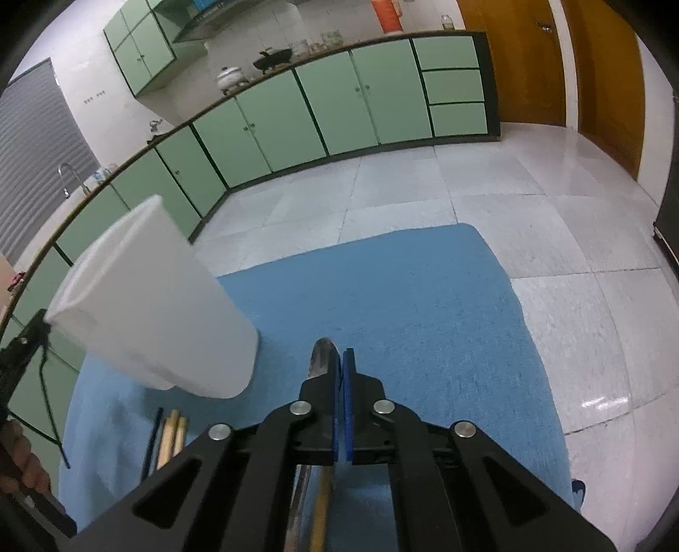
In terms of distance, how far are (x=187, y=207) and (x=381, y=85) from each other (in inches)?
60.36

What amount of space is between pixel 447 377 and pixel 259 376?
4.68 inches

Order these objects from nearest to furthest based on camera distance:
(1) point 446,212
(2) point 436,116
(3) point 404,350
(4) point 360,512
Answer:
(4) point 360,512 → (3) point 404,350 → (1) point 446,212 → (2) point 436,116

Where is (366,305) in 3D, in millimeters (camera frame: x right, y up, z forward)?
(18, -11, 176)

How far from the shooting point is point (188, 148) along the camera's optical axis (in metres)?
1.524

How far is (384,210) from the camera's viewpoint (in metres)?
1.121

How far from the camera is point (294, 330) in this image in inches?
7.14

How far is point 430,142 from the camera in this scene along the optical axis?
1449 mm

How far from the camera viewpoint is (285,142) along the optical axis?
161.6 centimetres

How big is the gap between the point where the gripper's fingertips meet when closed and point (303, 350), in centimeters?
4.7

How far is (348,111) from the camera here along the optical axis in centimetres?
138.7

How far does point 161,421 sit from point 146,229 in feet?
0.536

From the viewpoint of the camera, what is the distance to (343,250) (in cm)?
22.2

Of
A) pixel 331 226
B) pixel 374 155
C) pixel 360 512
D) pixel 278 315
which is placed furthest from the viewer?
pixel 374 155

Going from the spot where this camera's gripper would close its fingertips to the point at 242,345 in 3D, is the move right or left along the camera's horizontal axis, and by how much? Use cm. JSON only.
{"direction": "left", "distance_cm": 6.6}

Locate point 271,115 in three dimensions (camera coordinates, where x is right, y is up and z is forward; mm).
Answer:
(-464, 1188, 1456)

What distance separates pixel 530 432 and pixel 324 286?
17.1 centimetres

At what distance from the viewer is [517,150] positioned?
1183mm

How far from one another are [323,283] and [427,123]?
165.4 cm

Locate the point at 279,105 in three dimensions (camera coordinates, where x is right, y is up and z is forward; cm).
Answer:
(-39.8, 122.5, 139.2)

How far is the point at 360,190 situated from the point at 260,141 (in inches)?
37.22

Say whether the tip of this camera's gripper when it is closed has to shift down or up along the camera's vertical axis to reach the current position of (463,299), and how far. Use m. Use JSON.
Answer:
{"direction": "up", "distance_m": 0.030}

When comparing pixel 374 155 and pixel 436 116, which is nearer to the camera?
pixel 436 116

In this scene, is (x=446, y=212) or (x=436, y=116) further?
(x=436, y=116)

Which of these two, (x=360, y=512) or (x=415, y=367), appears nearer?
(x=360, y=512)

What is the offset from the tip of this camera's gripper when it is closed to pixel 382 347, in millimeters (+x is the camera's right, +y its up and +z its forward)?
(24, 2, 23)

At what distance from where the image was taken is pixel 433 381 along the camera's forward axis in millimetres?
128
